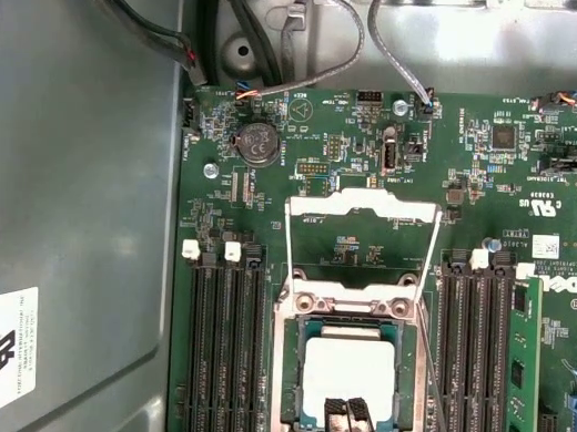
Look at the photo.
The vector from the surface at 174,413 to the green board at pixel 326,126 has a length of 16.5 cm.
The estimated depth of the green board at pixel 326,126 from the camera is 22.4 cm.
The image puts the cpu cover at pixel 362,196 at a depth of 16.6 cm.
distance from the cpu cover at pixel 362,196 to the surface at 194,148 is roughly 10.4 cm
